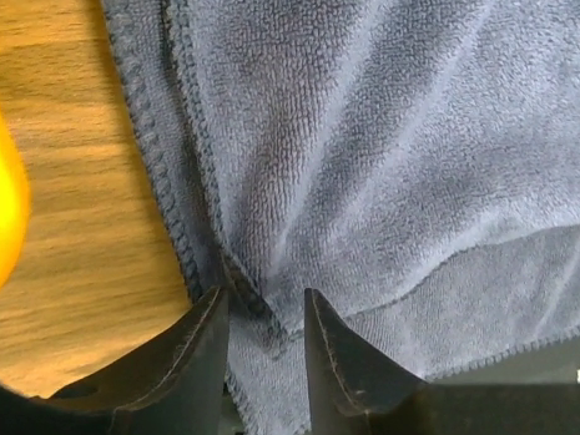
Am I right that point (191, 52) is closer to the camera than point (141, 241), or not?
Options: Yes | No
Yes
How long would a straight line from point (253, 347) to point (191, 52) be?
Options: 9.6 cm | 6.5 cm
9.6 cm
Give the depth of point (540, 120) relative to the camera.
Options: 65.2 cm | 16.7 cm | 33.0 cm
16.7 cm
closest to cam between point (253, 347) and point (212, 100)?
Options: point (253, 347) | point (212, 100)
point (212, 100)
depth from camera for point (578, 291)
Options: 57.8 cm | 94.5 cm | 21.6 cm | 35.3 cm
21.6 cm
